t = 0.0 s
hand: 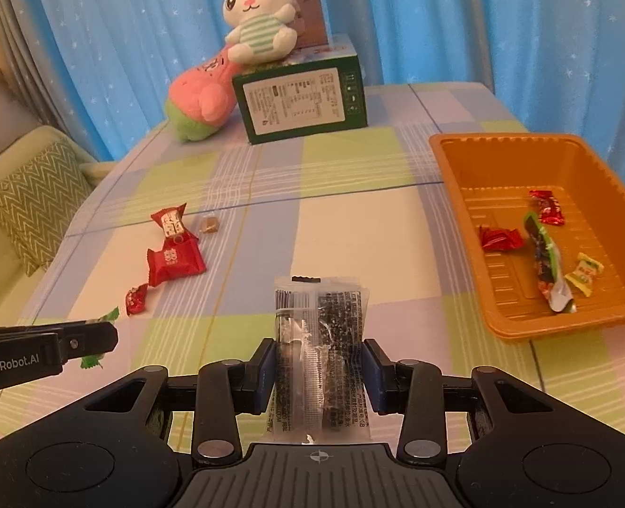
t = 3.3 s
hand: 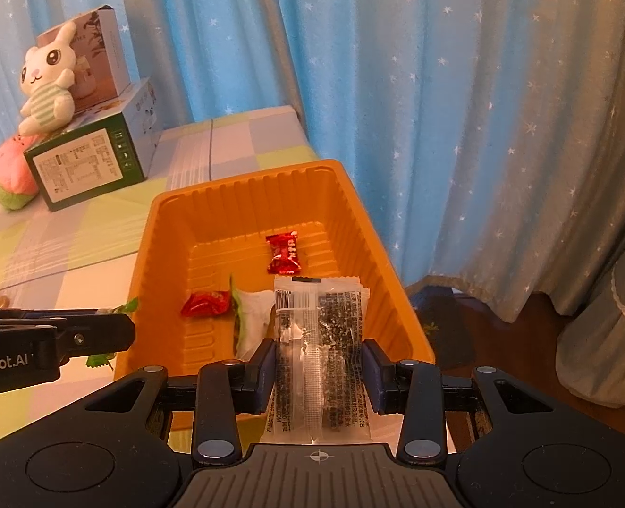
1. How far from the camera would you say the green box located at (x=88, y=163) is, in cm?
48.0 cm.
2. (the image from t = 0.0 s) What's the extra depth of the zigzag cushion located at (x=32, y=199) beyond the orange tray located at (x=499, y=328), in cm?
75.5 cm.
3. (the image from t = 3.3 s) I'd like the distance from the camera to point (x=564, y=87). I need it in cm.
61.3 cm.
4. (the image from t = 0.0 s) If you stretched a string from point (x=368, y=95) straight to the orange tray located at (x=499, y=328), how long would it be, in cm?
60.1 cm.
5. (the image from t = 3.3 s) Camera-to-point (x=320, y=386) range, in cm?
13.2 cm.
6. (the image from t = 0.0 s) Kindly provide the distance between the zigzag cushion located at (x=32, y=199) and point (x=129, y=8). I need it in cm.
72.4 cm.
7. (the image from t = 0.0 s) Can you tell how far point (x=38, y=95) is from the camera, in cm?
108.5 cm.
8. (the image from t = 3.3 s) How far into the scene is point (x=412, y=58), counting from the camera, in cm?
63.9 cm.
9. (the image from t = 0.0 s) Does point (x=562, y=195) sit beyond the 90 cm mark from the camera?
No.
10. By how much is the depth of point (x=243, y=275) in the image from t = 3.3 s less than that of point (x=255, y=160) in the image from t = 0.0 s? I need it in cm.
18.2 cm.
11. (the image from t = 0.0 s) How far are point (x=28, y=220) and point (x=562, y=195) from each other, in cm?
143.6 cm.
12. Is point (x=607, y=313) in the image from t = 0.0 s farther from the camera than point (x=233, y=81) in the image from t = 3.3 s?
No.
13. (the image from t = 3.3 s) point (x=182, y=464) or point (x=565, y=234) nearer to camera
Point (x=182, y=464).
